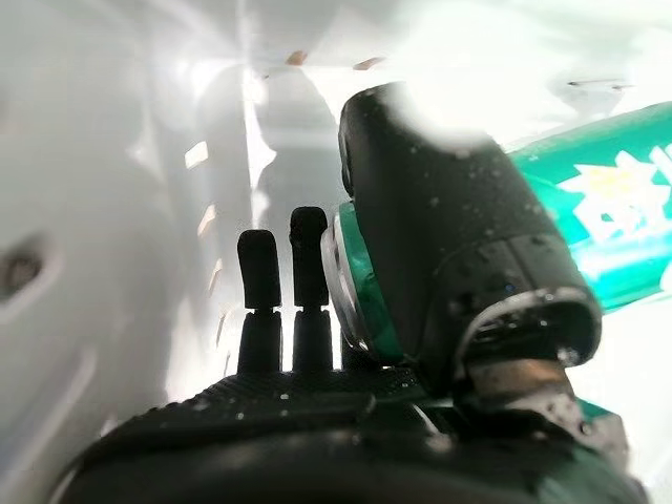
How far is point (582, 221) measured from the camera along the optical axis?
0.081 metres

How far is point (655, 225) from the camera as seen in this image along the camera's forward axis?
8.0cm

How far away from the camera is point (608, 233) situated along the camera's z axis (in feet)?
0.264

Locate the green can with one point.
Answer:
[599,210]
